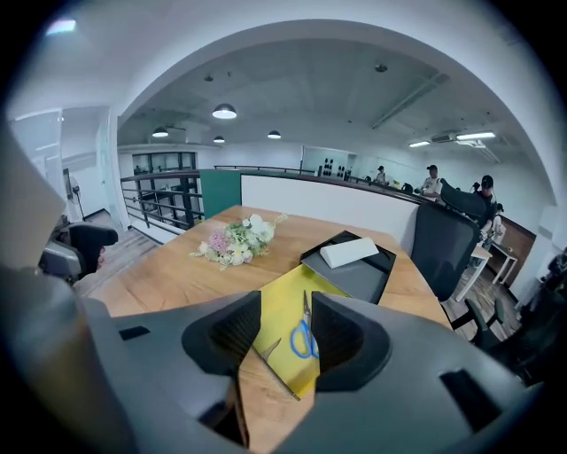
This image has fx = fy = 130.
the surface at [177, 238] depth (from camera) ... 0.459 meters
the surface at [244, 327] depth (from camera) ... 0.073 meters
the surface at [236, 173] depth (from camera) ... 0.805 meters
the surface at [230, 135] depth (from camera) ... 4.755 meters
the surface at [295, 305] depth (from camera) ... 0.275 meters
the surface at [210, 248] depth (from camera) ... 0.373 meters
